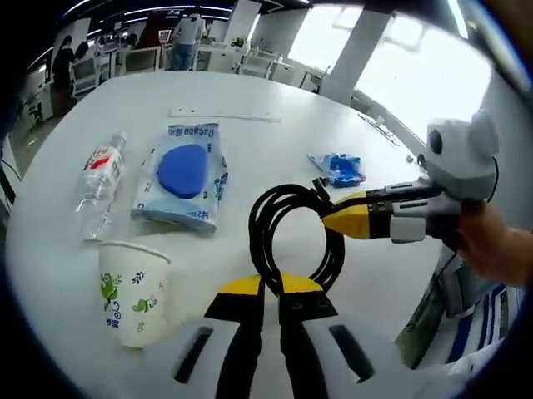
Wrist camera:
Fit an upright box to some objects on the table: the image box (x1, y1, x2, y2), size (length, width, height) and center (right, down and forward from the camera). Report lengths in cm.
1. blue wet wipes pack: [131, 123, 227, 232], [20.7, 13.1, 2.9], [-12.2, -5.1, 23.6] cm

